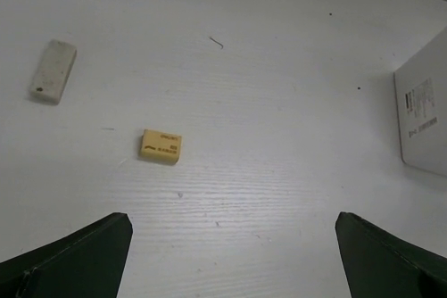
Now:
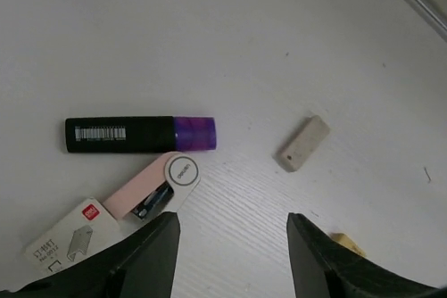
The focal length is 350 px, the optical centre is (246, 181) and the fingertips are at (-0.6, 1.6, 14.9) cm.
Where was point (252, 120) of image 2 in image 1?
out of view
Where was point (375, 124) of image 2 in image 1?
[130, 23]
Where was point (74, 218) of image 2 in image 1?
out of view
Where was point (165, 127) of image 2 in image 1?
out of view
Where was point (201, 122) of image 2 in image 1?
out of view
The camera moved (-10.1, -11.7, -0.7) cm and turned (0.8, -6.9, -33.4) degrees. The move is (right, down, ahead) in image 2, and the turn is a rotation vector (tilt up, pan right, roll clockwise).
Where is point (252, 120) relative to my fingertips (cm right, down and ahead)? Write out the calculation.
Same point in image 1: out of view, so can't triangulate
Depth by eye ≈ 29.9 cm
Right of the camera = (x − centre x) × depth ÷ focal length = (252 − 246) × 29.9 ÷ 350 = 0.5 cm
Down from the camera = (y − centre y) × depth ÷ focal length = (120 − 181) × 29.9 ÷ 350 = -5.2 cm
From the fingertips = (right, down, depth) − fingertips = (0.5, -5.2, 29.9) − (-0.6, 1.6, 14.9) = (1.1, -6.8, 15.0) cm
Between the fingers? no
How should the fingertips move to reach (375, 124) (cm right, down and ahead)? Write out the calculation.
Same point in image 1: (130, 23)
Lens distortion: small
With the camera's turn undone = (130, 23) rotated by (-0.8, 6.9, 33.4) degrees = (275, 6)
Shift in y = 6 − 124 = -118 px
Pixels from centre = 6 − 181 = -175 px
Depth = (focal length × move down − pixels from centre × move ahead) ÷ shift = (350 × (-11.7) − (-175) × (-0.7)) ÷ (-118) = (-4095 − 122.5) ÷ (-118) = -4217.5 ÷ (-118) = 35.7 cm
Right of the camera = (x − centre x) × depth ÷ focal length = (375 − 246) × 35.7 ÷ 350 = 13.2 cm
Down from the camera = (y − centre y) × depth ÷ focal length = (124 − 181) × 35.7 ÷ 350 = -5.8 cm
From the fingertips = (right, down, depth) − fingertips = (13.2, -5.8, 35.7) − (-0.6, 1.6, 14.9) = (13.8, -7.4, 20.8) cm
Between the fingers? no
